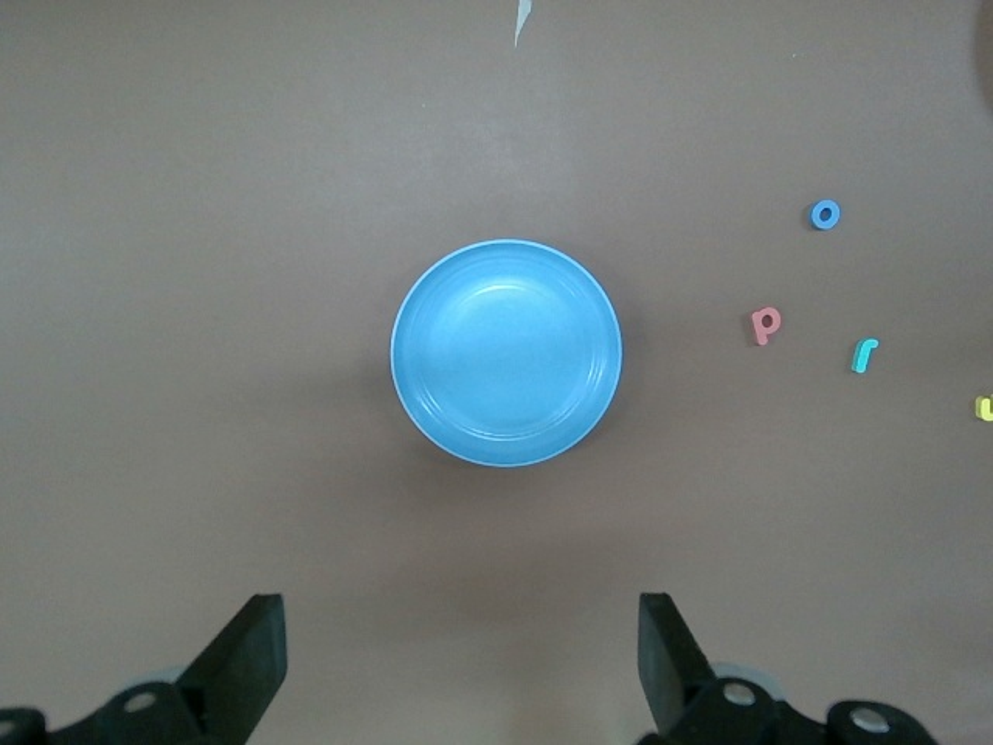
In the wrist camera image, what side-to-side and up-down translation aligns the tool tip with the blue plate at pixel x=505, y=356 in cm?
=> Right by 1.3 cm and up by 5.0 cm.
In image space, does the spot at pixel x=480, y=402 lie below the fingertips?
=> No.
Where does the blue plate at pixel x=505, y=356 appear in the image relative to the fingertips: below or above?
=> Above.
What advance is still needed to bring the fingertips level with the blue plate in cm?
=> 37.3 cm.
